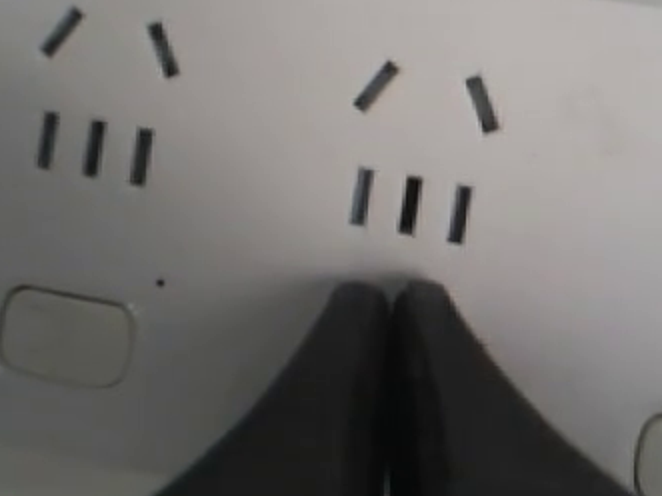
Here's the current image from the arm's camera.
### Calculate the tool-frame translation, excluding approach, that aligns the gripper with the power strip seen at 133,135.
The in-plane displacement from the gripper axis to the power strip seen at 133,135 amounts to 1.3 inches to the left and 1.2 inches up.

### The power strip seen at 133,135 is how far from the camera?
About 4.9 inches.

